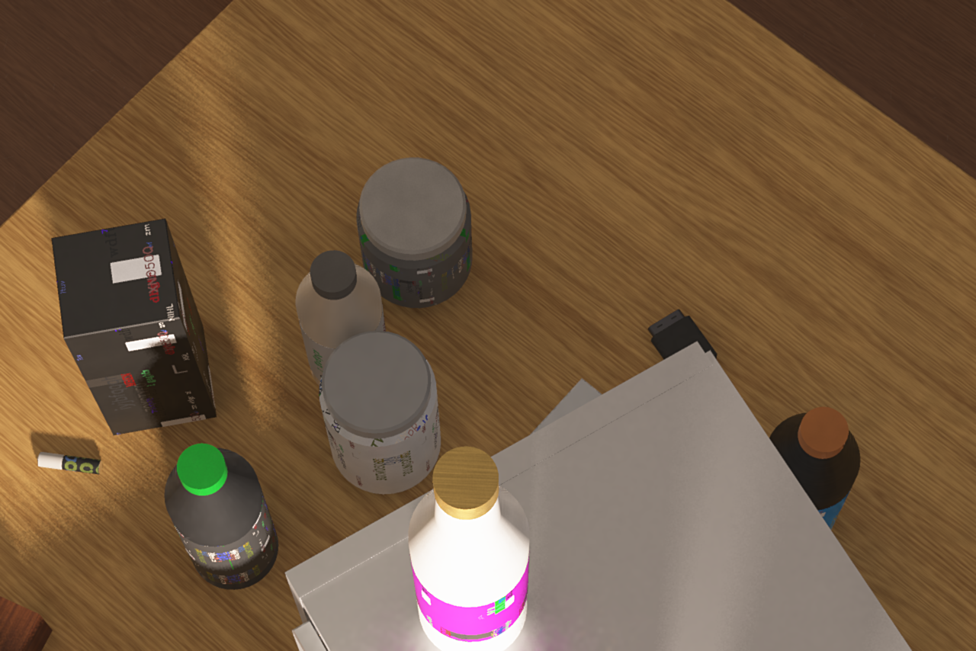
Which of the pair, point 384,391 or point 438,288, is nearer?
point 384,391

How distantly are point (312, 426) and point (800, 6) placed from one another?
1.07 meters

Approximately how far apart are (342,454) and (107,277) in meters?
0.21

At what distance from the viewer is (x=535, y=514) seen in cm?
121.7

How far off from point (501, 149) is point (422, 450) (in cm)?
27.4

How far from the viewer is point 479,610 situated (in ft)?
3.57

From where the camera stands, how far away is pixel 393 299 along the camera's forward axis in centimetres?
157.0

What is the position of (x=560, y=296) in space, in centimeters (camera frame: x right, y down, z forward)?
(5.3, -2.1, 158.5)

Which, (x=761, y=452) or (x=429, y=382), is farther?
(x=429, y=382)

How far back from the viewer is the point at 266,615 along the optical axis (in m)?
1.50

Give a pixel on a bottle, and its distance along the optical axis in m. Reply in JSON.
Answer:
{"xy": [470, 556], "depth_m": 1.034}

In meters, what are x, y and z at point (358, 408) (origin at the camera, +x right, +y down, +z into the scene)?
(-0.084, 0.054, 1.415)

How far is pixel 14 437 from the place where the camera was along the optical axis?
1547 mm

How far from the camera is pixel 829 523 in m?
1.46

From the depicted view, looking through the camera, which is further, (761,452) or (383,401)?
(383,401)

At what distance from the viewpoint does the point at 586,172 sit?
5.321 feet

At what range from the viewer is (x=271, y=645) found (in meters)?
1.49

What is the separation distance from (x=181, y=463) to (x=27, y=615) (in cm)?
19.1
